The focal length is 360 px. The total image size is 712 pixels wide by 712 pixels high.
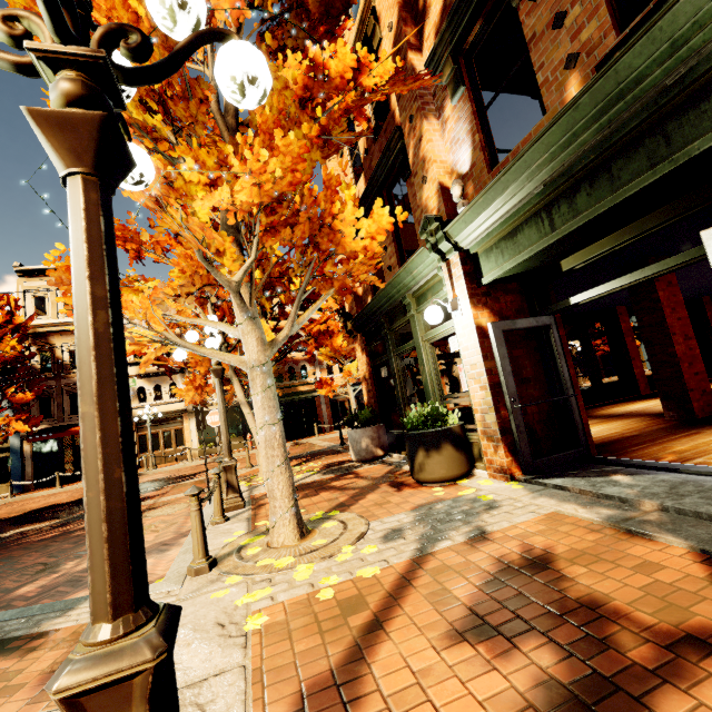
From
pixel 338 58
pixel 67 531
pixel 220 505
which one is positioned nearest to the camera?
pixel 338 58

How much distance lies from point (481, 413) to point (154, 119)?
221 inches

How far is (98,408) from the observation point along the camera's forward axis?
1151 millimetres

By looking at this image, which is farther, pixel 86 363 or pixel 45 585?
pixel 45 585

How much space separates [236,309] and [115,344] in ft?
11.1

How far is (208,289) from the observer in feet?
13.5

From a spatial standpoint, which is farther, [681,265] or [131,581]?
[681,265]

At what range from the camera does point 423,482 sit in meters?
5.64

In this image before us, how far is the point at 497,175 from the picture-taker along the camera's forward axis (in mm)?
4289

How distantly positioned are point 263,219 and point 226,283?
35.2 inches

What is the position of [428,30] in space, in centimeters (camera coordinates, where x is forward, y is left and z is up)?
(571, -117, 522)

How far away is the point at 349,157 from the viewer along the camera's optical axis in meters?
10.1

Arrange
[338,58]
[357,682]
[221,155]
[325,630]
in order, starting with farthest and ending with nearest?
[338,58] > [221,155] > [325,630] > [357,682]

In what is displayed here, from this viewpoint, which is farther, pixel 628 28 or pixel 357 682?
pixel 628 28

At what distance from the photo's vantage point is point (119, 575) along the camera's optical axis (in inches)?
42.9

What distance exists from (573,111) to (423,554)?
14.4 ft

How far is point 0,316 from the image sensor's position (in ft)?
63.7

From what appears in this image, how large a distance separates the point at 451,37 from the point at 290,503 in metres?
6.59

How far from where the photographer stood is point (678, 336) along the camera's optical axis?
7254 millimetres

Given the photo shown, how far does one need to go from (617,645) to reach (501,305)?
4.44m

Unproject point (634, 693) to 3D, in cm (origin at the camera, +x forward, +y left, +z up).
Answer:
(157, -123, -149)

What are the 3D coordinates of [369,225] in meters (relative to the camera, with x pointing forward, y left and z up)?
(3.78, -0.15, 1.39)

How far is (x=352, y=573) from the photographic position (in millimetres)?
3129
